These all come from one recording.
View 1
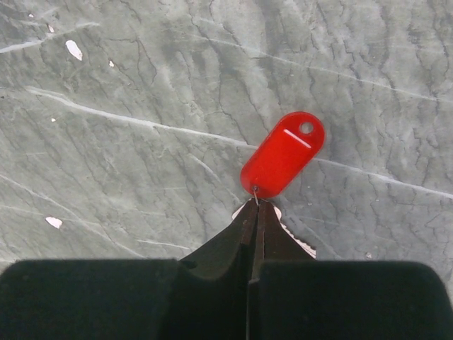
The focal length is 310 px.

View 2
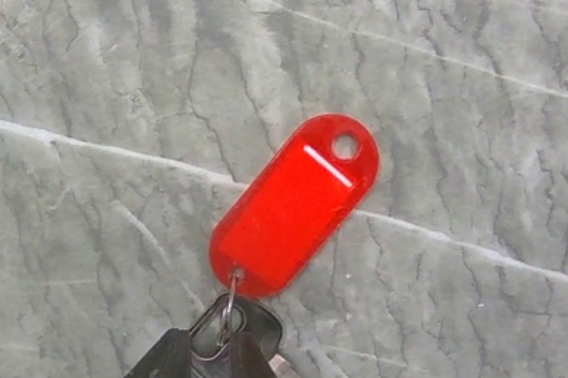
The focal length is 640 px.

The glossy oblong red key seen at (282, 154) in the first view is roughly 2.2 cm across.
